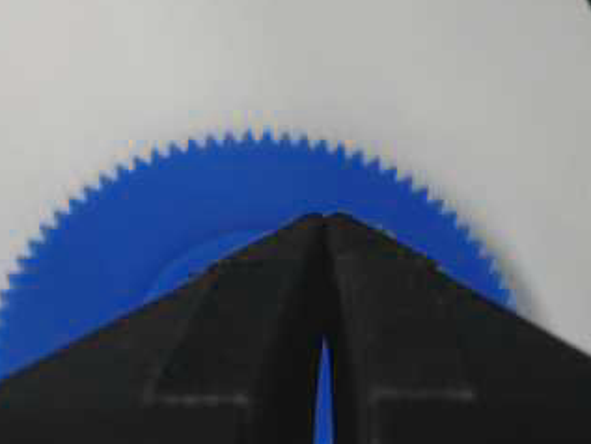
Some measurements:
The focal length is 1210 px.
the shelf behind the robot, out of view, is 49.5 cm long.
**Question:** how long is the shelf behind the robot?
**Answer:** 49.5 cm

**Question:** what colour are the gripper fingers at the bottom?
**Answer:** black

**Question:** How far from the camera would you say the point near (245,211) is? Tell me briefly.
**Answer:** 31.6 cm, roughly.

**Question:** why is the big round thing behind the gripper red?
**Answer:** it isn't red, the big round thing is blue.

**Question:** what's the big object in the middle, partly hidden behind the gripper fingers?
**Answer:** it's a gear with small teeth around its edge.

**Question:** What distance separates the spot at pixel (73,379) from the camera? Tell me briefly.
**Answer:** 8.7 cm.

